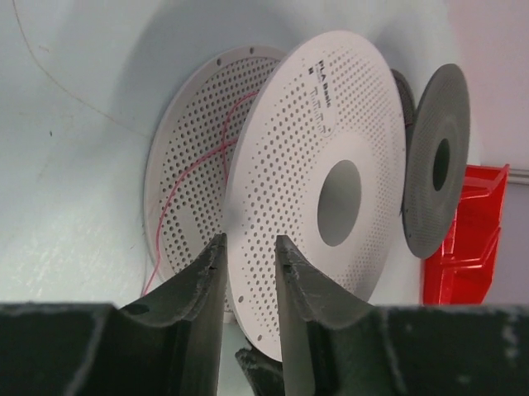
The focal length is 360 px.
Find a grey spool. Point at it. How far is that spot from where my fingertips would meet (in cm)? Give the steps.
Where the fingertips would meet: at (252, 244), depth: about 14.9 cm
Grey spool: at (440, 136), depth: about 34.4 cm
Forward = object depth - fingertip depth = 34.4 - 14.9 = 19.5 cm
Right of the fingertips: about 18.0 cm
Down from the fingertips: about -7.9 cm
Distance = sqrt(forward^2 + right^2 + down^2) = sqrt(19.5^2 + 18.0^2 + (-7.9)^2) = 27.7 cm
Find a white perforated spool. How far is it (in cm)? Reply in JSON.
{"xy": [313, 128], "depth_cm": 18.5}
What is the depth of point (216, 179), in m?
0.229
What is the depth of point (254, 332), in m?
0.176
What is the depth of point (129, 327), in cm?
4.1
